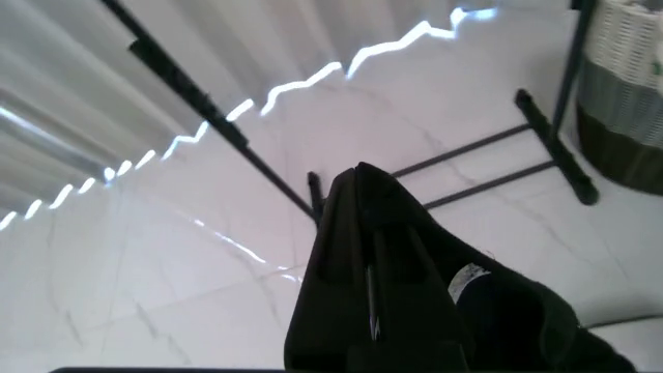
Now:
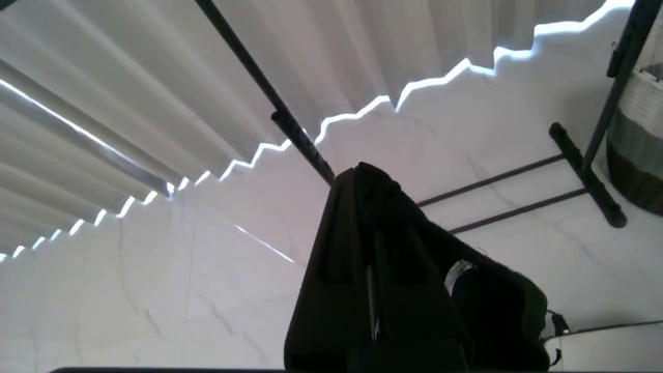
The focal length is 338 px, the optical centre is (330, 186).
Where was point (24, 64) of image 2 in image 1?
out of view
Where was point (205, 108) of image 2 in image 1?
[131, 79]
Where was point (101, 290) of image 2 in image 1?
[23, 289]
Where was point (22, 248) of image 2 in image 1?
out of view
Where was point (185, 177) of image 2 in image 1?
[127, 161]
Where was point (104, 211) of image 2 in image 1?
[39, 202]
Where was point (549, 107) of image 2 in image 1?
[513, 73]
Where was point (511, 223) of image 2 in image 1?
[469, 202]
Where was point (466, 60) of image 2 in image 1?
[425, 23]
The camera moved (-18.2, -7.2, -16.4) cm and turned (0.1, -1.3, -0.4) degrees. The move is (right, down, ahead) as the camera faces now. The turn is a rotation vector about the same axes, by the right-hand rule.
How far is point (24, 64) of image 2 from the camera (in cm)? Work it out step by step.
In image 1: out of view, so can't triangulate
Estimated depth ≈ 114.8 cm
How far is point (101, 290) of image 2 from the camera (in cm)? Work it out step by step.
In image 1: (23, 289)
Lens distortion: small
With the camera's turn undone = (23, 289) rotated by (-0.1, 1.3, 0.4) degrees = (36, 286)
Shift in x = 36 - 101 = -65 px
Pixels from centre = 36 - 330 = -294 px
Depth = (focal length · move right - pixels from centre · move ahead) / shift = (338 · (-18.2) - (-294) · (-16.4)) / (-65) = (-6151.6 - 4821.6) / (-65) = -10973.2 / (-65) = 168.8 cm
